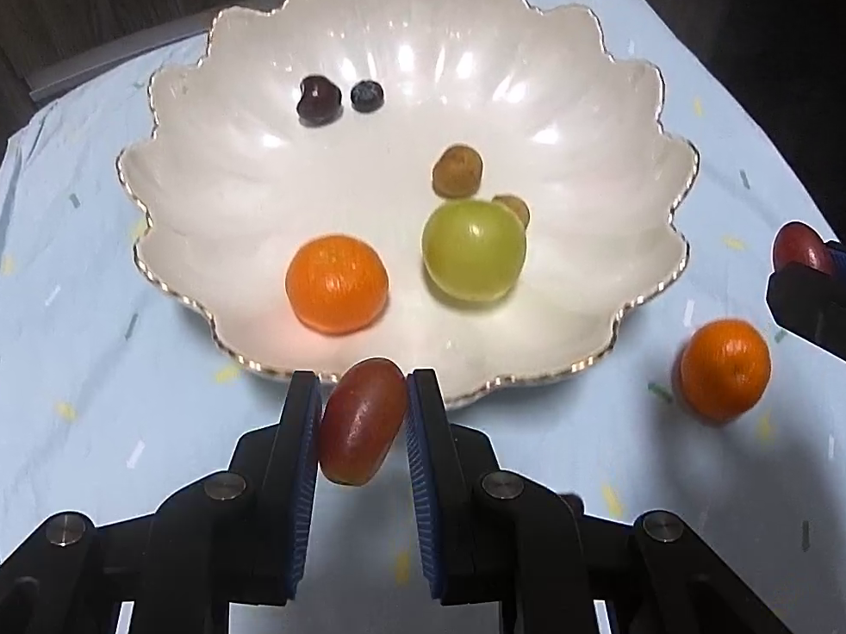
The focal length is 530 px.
(1) Making a collage where they overlap and the real depth order is kept, which of the red tomato located at (365, 411) or the dark cherry located at (322, 103) goes behind?
Solution: the dark cherry
(2) Someone ordered these by distance from the lens, farthest first: the red tomato located at (365, 411), then the dark cherry located at (322, 103). Is that correct or wrong?
Solution: wrong
(3) With the least rotation, the arm should get the scalloped white bowl located at (231, 182) off the edge of the image. Should the camera yaw right or left?
Solution: right
